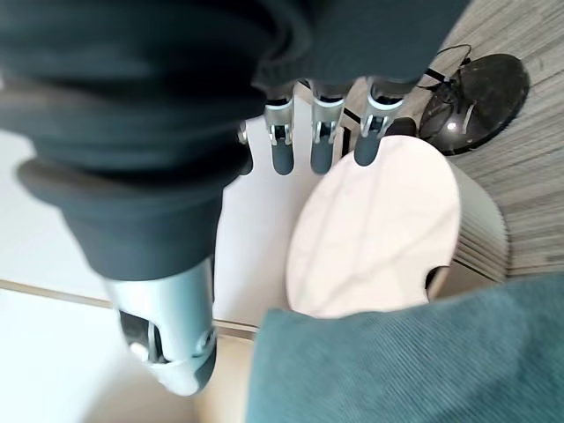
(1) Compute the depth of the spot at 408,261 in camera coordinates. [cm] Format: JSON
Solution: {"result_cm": 58.4}
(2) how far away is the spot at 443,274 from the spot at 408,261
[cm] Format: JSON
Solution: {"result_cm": 7.4}
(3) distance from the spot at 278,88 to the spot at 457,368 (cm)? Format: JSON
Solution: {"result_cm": 16.9}
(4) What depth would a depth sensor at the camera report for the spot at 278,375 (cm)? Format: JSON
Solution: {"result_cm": 27.4}
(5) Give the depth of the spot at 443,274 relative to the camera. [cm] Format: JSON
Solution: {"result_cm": 52.1}
